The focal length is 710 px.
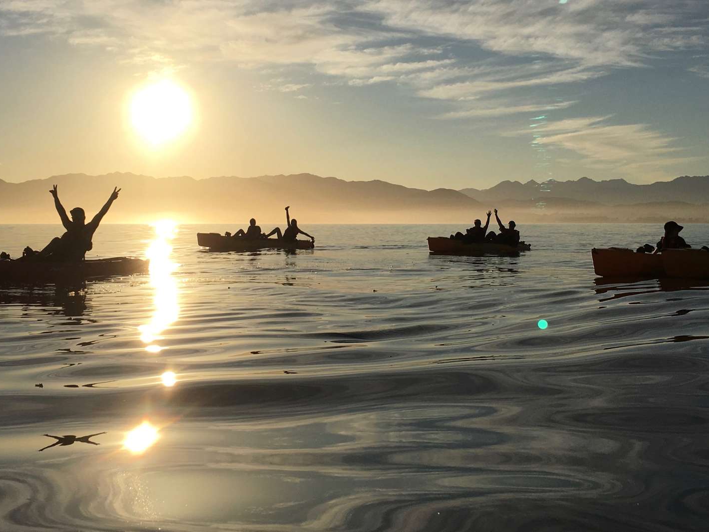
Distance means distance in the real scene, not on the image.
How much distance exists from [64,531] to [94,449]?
124 cm

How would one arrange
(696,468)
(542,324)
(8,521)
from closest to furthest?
1. (8,521)
2. (696,468)
3. (542,324)

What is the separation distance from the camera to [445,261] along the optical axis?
106 ft

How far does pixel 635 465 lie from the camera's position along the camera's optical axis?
416 cm

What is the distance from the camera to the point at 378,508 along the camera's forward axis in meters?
3.59

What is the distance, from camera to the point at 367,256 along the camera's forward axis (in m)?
40.2

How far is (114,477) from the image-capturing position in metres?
4.04

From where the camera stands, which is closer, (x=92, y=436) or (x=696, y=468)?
(x=696, y=468)

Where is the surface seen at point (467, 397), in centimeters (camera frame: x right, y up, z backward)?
(97, -113, -605)

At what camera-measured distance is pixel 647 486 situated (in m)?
3.83

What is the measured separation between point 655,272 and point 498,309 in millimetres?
8419

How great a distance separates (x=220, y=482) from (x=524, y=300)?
11.9 m

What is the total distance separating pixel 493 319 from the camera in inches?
467

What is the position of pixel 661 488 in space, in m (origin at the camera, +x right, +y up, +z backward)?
(1.64, -1.19, -3.79)

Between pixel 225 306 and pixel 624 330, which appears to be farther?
pixel 225 306

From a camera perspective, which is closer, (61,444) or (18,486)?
(18,486)

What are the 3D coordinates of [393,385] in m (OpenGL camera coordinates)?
(0.36, -1.10, -6.53)

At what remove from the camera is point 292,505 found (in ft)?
11.9

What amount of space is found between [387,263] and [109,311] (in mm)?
20277

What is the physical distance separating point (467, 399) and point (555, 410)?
790 mm

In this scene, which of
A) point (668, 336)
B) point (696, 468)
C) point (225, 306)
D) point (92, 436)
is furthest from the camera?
point (225, 306)

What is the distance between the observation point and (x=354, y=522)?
3.44 metres

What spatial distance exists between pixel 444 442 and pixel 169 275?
21.4m
